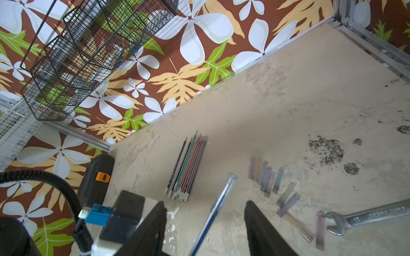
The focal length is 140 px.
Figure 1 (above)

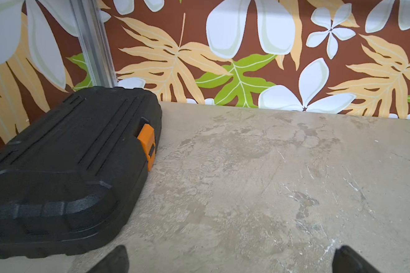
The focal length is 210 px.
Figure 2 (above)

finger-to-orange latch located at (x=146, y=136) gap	9 in
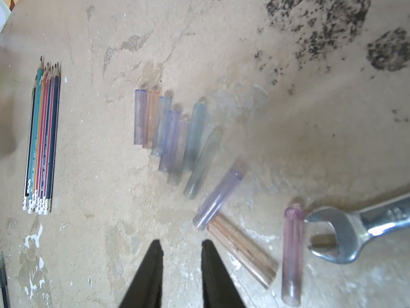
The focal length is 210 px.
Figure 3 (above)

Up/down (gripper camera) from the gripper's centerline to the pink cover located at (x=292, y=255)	Down
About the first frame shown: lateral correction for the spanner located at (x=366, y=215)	Right
